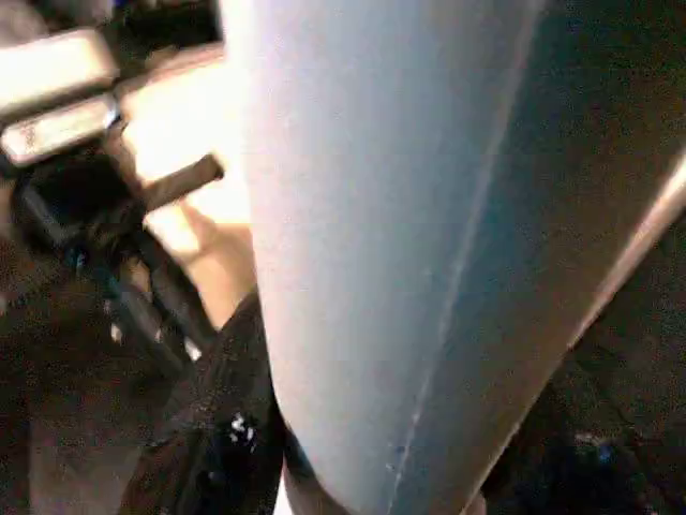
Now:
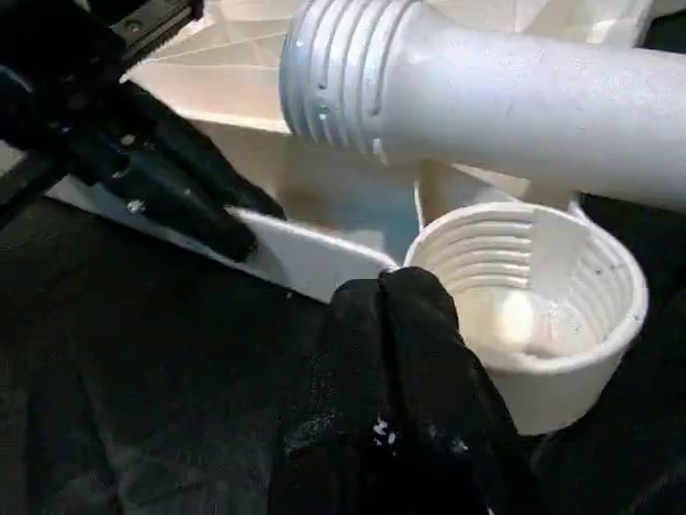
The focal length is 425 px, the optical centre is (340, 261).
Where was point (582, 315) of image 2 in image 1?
out of view
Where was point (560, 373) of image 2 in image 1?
out of view
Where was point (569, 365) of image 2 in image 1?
out of view
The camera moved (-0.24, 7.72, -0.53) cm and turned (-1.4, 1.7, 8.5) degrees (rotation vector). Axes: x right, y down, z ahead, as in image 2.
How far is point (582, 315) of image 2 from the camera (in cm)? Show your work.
Match in image 1: out of view, so can't triangulate
Estimated depth ≈ 15.7 cm
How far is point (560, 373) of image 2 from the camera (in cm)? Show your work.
Match in image 1: out of view, so can't triangulate
Estimated depth ≈ 11.9 cm
